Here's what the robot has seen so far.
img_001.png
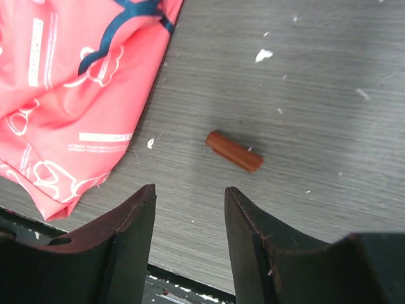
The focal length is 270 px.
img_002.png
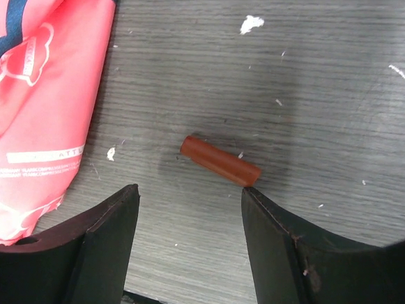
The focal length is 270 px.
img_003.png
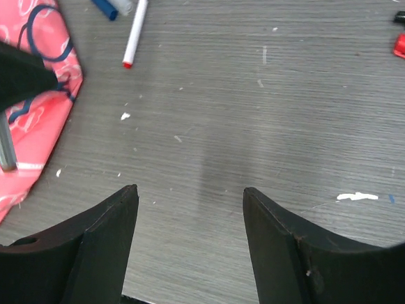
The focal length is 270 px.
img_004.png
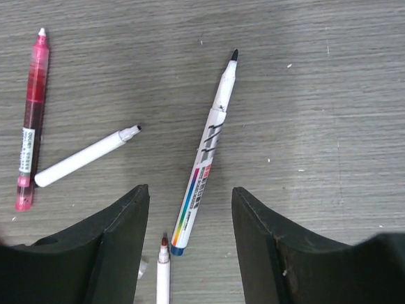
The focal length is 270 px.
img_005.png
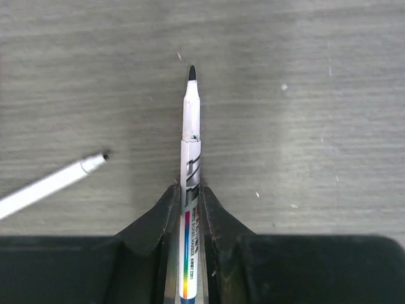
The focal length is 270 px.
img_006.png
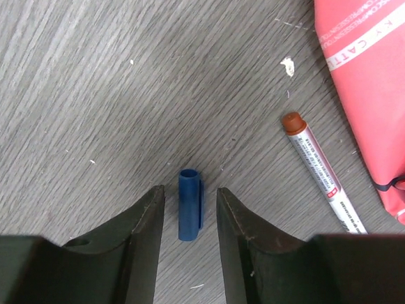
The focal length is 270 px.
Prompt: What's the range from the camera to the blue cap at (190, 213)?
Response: 14.8 cm

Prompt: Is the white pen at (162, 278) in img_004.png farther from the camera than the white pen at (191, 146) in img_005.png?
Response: yes

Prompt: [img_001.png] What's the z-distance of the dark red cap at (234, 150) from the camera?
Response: 19.1 cm

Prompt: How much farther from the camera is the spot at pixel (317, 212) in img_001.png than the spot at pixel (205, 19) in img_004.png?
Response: 3.1 cm

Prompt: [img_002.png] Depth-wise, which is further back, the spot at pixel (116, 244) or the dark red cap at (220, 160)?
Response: the dark red cap at (220, 160)

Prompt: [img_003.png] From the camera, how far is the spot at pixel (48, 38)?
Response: 29.1 cm

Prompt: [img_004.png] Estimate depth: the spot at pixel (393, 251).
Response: 3.4 cm

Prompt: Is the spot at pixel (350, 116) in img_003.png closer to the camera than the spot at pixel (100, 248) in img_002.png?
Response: no

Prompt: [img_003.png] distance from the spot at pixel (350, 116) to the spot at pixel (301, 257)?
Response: 20.6 cm

